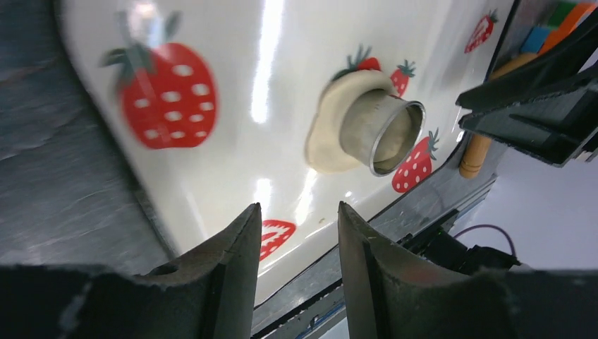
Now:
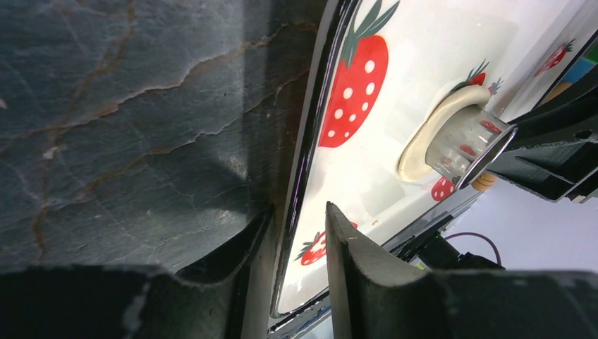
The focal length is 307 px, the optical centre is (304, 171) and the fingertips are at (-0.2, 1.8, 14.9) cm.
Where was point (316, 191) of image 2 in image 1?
[203, 193]
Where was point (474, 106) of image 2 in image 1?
[380, 91]
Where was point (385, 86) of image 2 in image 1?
[221, 85]
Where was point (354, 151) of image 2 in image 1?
[229, 148]
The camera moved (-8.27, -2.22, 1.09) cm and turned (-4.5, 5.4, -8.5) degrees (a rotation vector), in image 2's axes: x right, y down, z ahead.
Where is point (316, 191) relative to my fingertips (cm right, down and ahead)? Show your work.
Match in image 1: (203, 193)
Lens distortion: small
Without the rotation = (203, 193) rotated by (4.5, -5.4, 8.5) degrees = (170, 151)
Disparity in x = 170 - 316 = -146 px
Pixels from centre = 170 - 304 = -134 px
Depth = (focal length * move right - pixels from centre * move ahead) / disparity = (307 * (-8.27) - (-134) * 1.09) / (-146) = (-2538.89 - (-146.06)) / (-146) = -2392.83 / (-146) = 16.4 cm
Right of the camera = (x - centre x) * depth / focal length = (316 - 304) * 16.4 / 307 = 0.6 cm
Down from the camera = (y - centre y) * depth / focal length = (191 - 171) * 16.4 / 307 = 1.1 cm
From the fingertips = (right, down, depth) - fingertips = (0.6, 1.1, 16.4) - (-0.2, 1.8, 14.9) = (0.8, -0.7, 1.5) cm
Is that point where the fingertips would close? maybe
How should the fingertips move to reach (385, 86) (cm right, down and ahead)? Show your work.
Match in image 1: (221, 85)
Lens distortion: small
Without the rotation = (221, 85) rotated by (4.5, -5.4, 8.5) degrees = (203, 41)
Disparity in x = 203 - 385 = -182 px
Pixels from centre = 203 - 304 = -101 px
Depth = (focal length * move right - pixels from centre * move ahead) / disparity = (307 * (-8.27) - (-101) * 1.09) / (-182) = (-2538.89 - (-110.09)) / (-182) = -2428.8 / (-182) = 13.3 cm
Right of the camera = (x - centre x) * depth / focal length = (385 - 304) * 13.3 / 307 = 3.5 cm
Down from the camera = (y - centre y) * depth / focal length = (86 - 171) * 13.3 / 307 = -3.7 cm
From the fingertips = (right, down, depth) - fingertips = (3.5, -3.7, 13.3) - (-0.2, 1.8, 14.9) = (3.7, -5.5, -1.6) cm
Is that point where the fingertips would close? no
